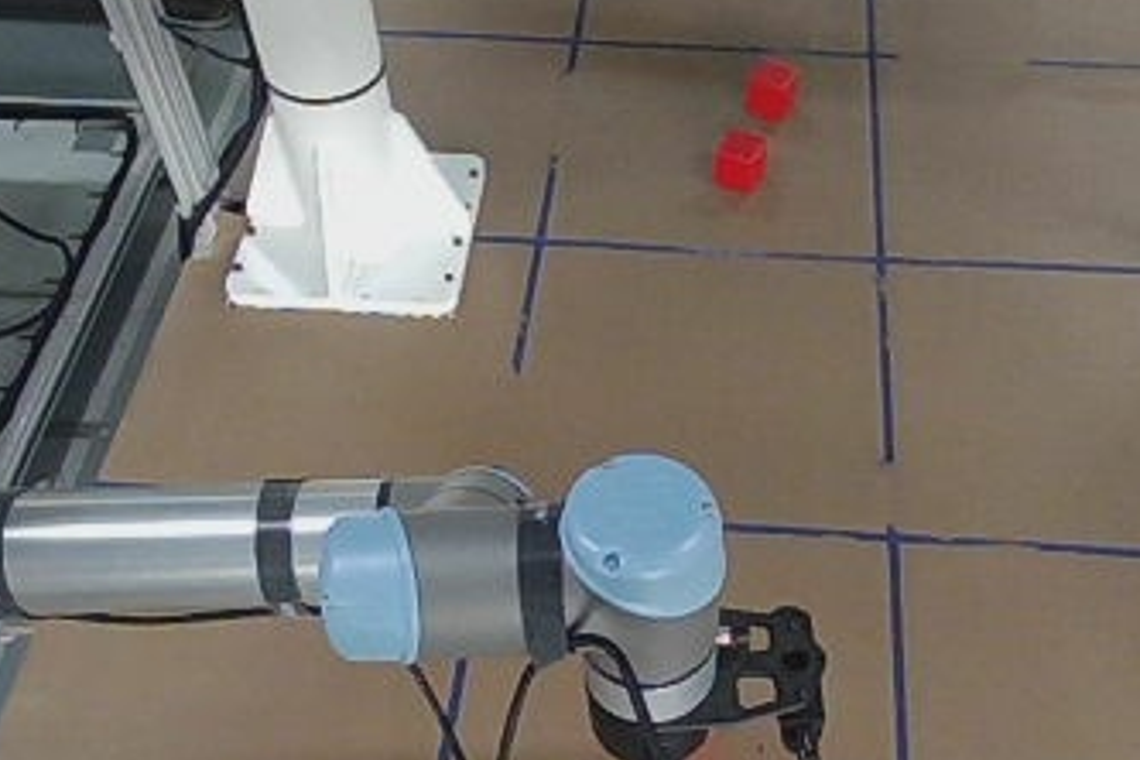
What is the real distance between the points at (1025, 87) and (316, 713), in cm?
121.3
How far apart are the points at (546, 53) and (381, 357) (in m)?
0.587
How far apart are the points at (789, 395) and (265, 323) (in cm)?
58.7
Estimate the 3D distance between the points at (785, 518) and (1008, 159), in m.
0.643
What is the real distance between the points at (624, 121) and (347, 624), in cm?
118.3
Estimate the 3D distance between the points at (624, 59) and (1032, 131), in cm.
54.3
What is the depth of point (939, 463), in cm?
129.8
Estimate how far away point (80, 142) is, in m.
2.781
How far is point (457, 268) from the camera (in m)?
1.443
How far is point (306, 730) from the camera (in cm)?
111.7
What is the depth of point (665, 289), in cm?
144.2
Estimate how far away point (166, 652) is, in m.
1.164
